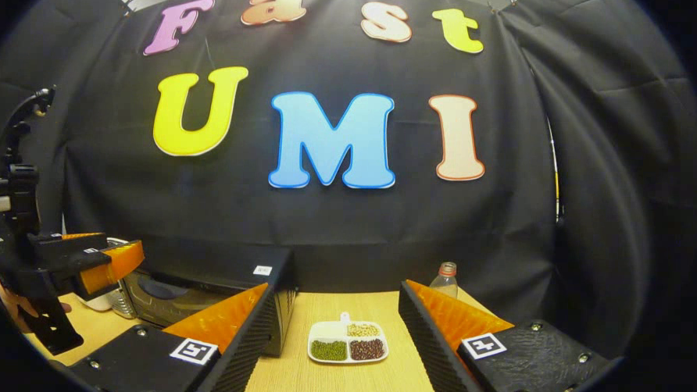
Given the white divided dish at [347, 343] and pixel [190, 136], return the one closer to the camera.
white divided dish at [347, 343]
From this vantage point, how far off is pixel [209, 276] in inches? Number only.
13.5
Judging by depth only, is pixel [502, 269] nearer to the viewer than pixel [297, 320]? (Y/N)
N.
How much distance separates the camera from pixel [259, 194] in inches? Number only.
24.6
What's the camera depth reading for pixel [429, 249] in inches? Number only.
26.9
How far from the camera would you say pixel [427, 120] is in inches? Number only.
26.2
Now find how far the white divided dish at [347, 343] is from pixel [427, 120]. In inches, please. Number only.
26.2
